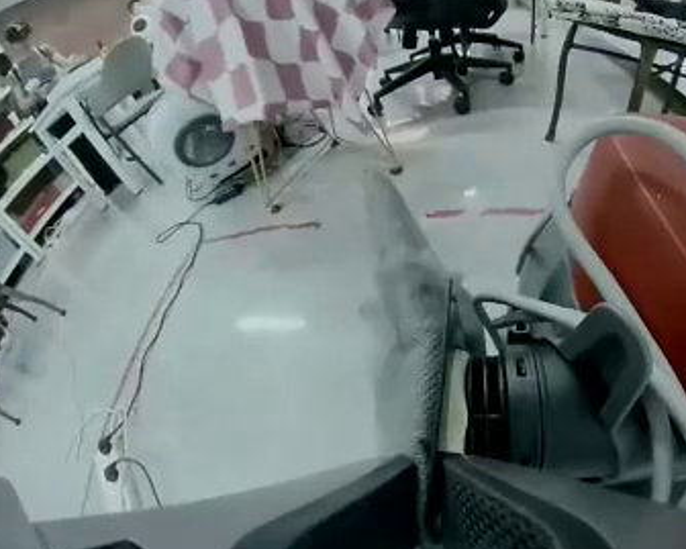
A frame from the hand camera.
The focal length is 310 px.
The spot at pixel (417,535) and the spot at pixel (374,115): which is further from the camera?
The spot at pixel (374,115)
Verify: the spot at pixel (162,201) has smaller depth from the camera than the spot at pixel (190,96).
No
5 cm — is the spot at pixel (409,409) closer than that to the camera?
No
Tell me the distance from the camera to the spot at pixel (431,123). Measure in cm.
About 108.4 cm
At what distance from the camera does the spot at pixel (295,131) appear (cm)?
About 132.5 cm
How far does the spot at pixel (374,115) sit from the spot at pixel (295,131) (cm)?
About 34.5 cm
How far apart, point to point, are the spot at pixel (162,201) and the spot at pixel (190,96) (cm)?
About 103.6 cm
